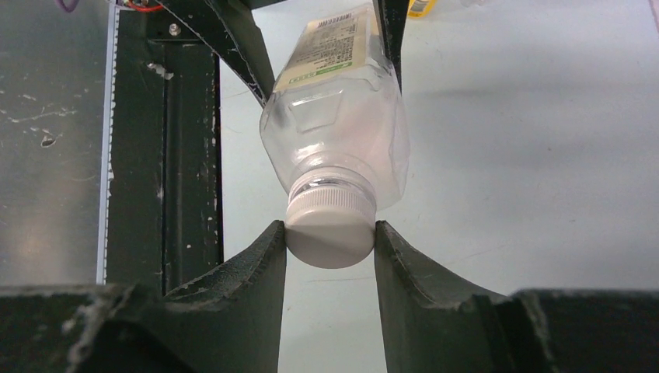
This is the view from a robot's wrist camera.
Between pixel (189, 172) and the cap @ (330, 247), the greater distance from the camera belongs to pixel (189, 172).
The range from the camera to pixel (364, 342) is 0.39 metres.
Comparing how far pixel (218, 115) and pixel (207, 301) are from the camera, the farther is pixel (218, 115).
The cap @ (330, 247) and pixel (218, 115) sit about 0.33 metres from each other.
